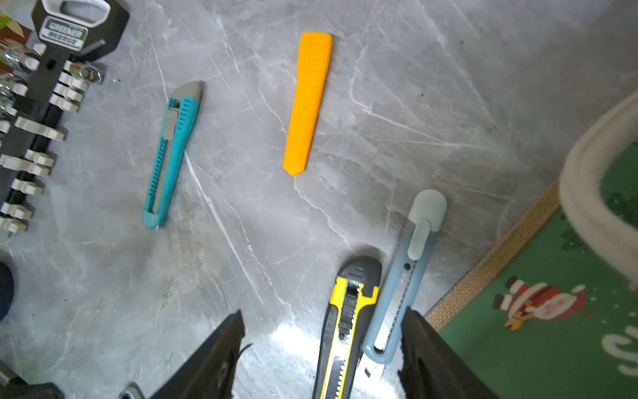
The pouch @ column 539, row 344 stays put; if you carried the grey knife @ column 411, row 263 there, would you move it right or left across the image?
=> right
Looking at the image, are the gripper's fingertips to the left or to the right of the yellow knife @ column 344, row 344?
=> left
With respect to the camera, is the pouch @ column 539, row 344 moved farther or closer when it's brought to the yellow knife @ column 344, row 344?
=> farther
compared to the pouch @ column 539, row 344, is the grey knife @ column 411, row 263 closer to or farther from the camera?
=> farther
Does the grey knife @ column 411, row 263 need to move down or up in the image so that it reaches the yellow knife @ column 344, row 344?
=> down
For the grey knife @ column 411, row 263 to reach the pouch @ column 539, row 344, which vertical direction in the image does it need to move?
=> down
